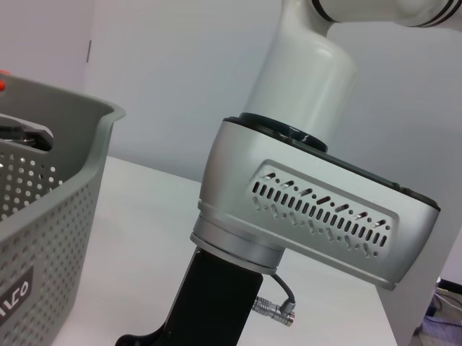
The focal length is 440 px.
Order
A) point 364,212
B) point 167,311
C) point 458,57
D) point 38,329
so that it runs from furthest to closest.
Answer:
point 458,57 > point 167,311 > point 38,329 > point 364,212

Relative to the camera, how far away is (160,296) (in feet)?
1.58

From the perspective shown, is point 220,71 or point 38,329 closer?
point 38,329

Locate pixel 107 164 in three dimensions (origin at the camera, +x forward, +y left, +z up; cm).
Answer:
(86.0, 23.0, 2.3)

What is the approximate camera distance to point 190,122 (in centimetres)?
89.4

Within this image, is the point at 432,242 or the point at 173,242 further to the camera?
the point at 432,242

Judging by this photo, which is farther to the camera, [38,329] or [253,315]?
[253,315]

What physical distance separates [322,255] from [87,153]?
25.0cm

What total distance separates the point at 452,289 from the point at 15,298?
301.9cm

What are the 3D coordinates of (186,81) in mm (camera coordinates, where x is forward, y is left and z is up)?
(871, 78, 188)

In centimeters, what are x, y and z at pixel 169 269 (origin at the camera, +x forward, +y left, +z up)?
(54.3, 7.0, -11.5)

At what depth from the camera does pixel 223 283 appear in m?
0.26

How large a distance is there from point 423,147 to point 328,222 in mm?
679

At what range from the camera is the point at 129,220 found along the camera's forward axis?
644mm

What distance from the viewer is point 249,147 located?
0.24 meters

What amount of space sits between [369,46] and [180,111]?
379mm

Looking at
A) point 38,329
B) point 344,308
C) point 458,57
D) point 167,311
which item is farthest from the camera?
point 458,57

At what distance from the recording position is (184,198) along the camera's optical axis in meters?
0.79

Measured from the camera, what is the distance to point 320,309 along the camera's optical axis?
0.54 m

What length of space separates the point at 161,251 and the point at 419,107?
553 mm

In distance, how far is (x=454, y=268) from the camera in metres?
2.73

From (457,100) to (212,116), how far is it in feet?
1.50

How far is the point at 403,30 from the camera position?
79.2 centimetres
